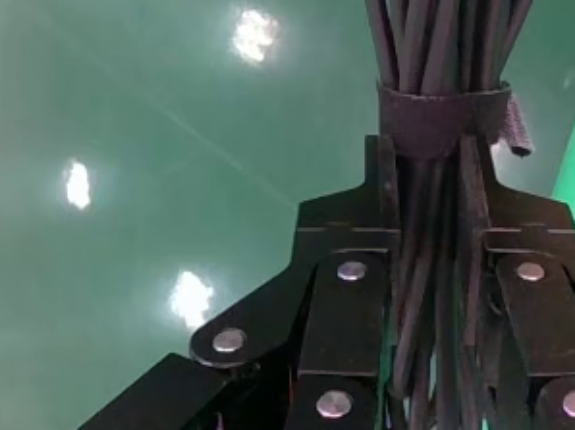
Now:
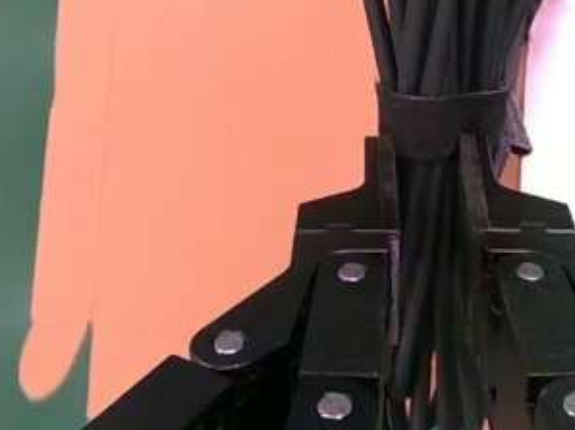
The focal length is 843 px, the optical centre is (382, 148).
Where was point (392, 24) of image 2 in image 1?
on the gripper
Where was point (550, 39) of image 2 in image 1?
out of view
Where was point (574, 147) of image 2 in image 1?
out of view
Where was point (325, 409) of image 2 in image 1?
on the gripper
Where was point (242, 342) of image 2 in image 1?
on the gripper
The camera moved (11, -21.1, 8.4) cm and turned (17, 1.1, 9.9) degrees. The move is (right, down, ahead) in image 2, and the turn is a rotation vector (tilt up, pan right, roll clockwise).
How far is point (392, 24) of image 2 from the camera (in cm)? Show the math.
Same point in image 1: it moves with the camera, so can't triangulate
Estimated depth ~ 15.3 cm
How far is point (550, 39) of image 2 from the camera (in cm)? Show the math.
Same point in image 1: out of view, so can't triangulate
Estimated depth ~ 28.3 cm
